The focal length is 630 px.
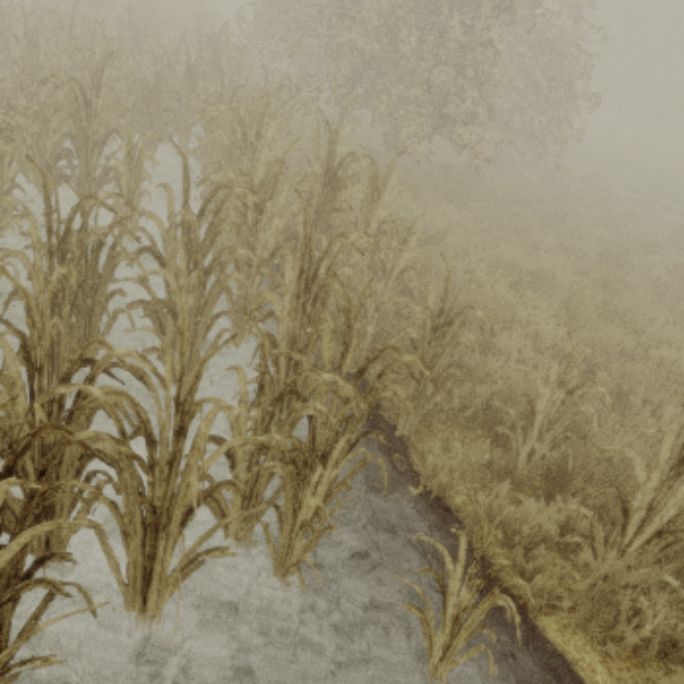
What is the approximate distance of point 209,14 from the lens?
1999 centimetres

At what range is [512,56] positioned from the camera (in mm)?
15460

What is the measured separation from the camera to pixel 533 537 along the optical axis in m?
4.50

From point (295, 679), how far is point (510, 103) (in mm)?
17387

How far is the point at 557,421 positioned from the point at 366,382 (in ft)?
5.89

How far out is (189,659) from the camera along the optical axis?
3339 millimetres

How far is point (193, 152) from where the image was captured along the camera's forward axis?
933cm

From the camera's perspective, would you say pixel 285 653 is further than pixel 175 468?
Yes

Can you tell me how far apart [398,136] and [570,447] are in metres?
8.99

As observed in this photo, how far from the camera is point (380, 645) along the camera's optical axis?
3.68 meters

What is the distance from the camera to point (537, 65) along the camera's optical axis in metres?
15.8

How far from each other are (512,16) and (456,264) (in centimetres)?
634

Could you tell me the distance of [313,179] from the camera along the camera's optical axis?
6934 millimetres

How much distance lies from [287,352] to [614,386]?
443cm

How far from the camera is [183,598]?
3623 mm

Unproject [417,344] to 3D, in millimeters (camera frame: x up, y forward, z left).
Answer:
(-11, 4846, -573)

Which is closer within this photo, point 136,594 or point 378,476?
point 136,594

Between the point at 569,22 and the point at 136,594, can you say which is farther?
the point at 569,22

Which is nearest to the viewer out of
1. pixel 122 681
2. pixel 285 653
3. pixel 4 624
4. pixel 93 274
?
pixel 4 624

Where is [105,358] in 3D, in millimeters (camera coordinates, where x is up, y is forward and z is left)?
(-70, 2842, 1083)

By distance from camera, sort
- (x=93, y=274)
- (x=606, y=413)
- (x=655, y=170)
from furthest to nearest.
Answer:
(x=655, y=170) > (x=606, y=413) > (x=93, y=274)

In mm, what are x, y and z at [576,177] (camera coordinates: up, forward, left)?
(4527, 17196, -6403)

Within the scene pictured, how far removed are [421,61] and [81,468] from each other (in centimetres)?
1032
